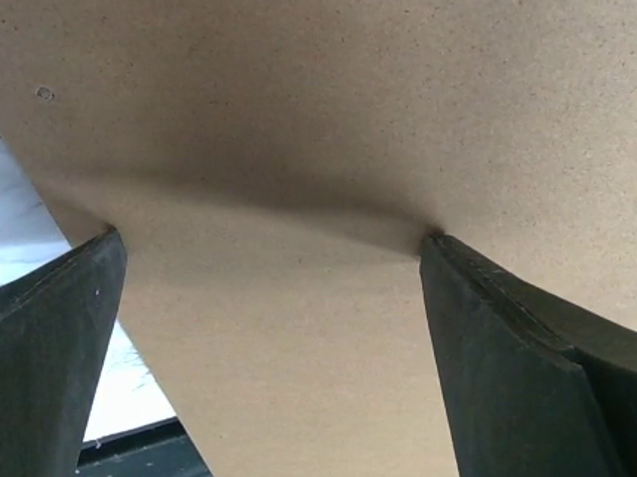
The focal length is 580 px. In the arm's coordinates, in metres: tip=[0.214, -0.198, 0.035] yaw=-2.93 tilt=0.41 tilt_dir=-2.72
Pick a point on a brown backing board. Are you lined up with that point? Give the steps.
Brown backing board: at (322, 36)
Where the gripper would land: (274, 243)
Error right in the image ≈ 0.011 m
Error up in the image ≈ 0.061 m
Image right, in the arm's axes = (cos(yaw), sin(yaw)) = (cos(-2.93), sin(-2.93)) = (-0.978, -0.210)
Image up, in the arm's axes = (-sin(yaw), cos(yaw)) = (0.210, -0.978)
Move = error right × image right + error up × image up = 0.011 × (-0.978, -0.210) + 0.061 × (0.210, -0.978) = (0.002, -0.062) m
New position = tip + move = (0.214, -0.198) + (0.002, -0.062) = (0.216, -0.260) m
Distance to move = √(0.002² + (-0.062)²) = 0.062 m
Lined up (within 0.02 m)? 0.062 ≥ 0.02, so no
